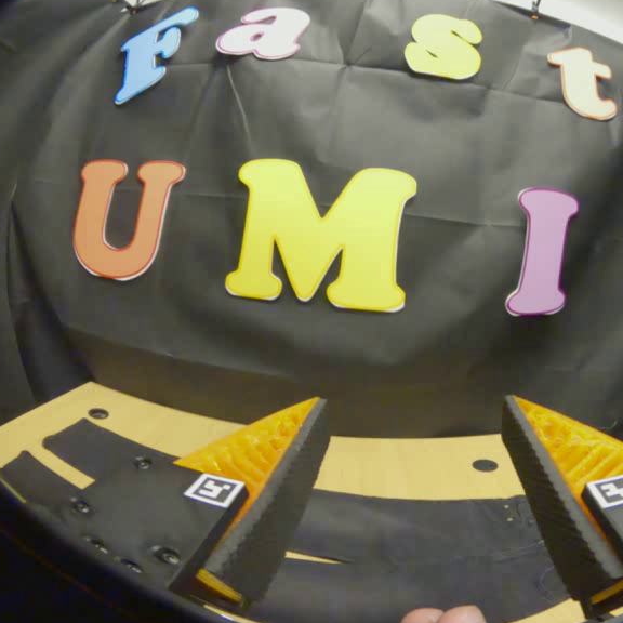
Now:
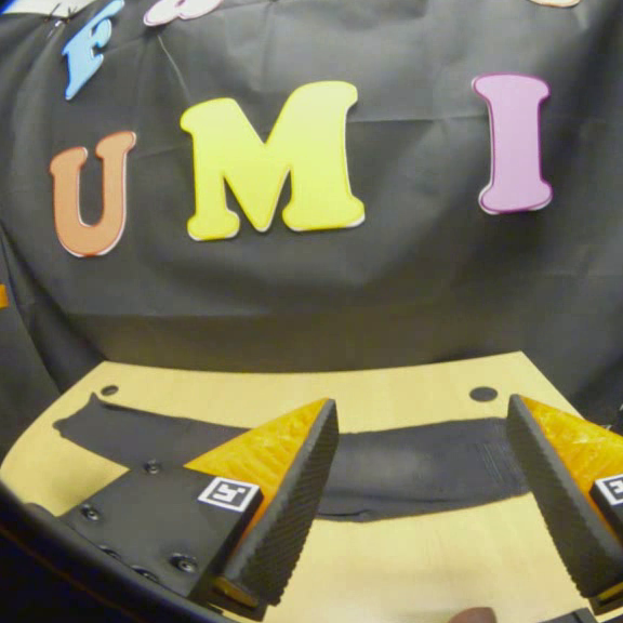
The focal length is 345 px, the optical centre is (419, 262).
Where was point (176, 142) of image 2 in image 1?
[230, 191]
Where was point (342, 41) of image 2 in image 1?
[409, 130]
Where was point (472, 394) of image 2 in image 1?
[474, 464]
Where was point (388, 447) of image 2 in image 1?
[392, 511]
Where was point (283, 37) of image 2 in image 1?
[353, 109]
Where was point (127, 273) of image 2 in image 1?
[145, 305]
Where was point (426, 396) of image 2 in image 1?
[433, 468]
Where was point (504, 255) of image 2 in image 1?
[515, 350]
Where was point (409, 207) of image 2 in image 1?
[444, 301]
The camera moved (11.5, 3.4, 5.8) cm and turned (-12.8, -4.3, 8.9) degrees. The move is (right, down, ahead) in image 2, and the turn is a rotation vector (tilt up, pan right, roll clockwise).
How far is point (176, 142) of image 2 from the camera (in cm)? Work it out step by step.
Same point in image 1: (230, 191)
Lens distortion: too large to triangulate
Estimated depth ~ 50.0 cm
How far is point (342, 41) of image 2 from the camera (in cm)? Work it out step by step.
Same point in image 1: (409, 130)
Lens distortion: too large to triangulate
Estimated depth ~ 52.2 cm
